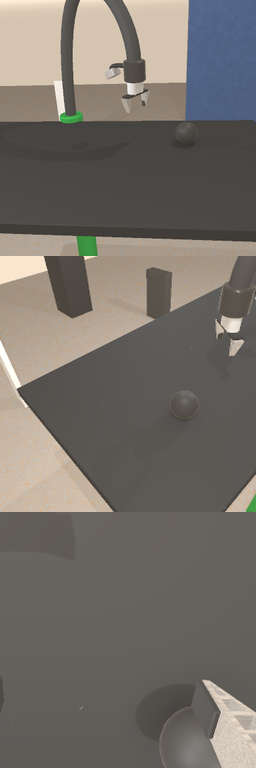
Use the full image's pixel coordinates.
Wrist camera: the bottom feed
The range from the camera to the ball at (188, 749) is twenty-three centimetres.
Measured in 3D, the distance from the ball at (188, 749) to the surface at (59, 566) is sixteen centimetres.
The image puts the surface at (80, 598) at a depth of twenty-two centimetres.
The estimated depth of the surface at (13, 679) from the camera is twenty-five centimetres.
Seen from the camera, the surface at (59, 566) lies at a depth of twenty-one centimetres.
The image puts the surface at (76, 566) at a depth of twenty-one centimetres.
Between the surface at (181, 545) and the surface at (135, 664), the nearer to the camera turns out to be the surface at (181, 545).
